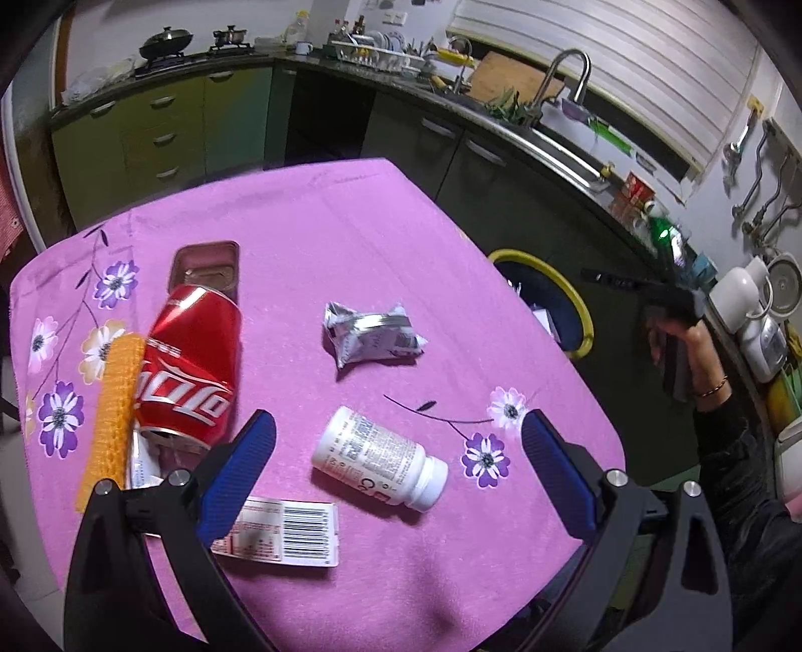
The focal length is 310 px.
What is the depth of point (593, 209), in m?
0.603
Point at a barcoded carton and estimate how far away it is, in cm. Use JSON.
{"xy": [282, 537], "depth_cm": 12.4}
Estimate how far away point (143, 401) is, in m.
0.132
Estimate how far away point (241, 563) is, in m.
0.140
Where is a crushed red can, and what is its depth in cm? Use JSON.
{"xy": [187, 371], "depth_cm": 16.1}
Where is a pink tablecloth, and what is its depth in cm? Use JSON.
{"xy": [350, 240], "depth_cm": 34.6}
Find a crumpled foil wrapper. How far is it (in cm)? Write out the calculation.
Pixel: (373, 336)
Edge pixels: (326, 338), (412, 325)
Span in the image = √((412 - 326)² + (338 - 325)²) = 87 px
Physical span ≈ 7.1 cm
Depth = focal length × physical span / span in the image = 310 × 7.1 / 87 = 25.3 cm
